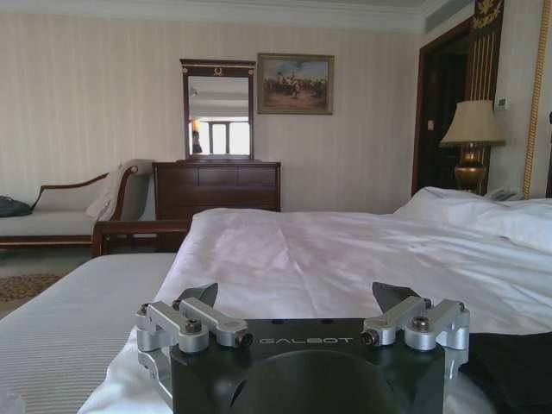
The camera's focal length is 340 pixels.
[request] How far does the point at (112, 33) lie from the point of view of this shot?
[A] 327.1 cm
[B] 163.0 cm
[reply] [A]
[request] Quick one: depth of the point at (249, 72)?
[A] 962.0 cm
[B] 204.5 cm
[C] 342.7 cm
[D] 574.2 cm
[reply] [C]
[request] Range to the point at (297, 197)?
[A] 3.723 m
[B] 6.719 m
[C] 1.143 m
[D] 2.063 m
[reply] [A]
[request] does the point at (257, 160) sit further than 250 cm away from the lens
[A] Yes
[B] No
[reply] [A]
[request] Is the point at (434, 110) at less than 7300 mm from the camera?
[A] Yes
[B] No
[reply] [A]
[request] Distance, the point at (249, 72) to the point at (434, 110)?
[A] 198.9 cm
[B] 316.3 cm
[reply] [A]
